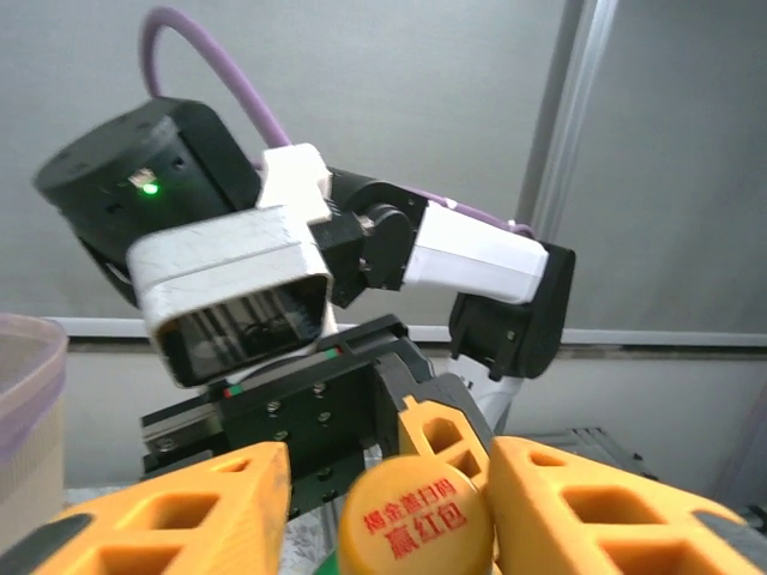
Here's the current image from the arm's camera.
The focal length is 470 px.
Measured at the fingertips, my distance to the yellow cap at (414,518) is 0.6in.
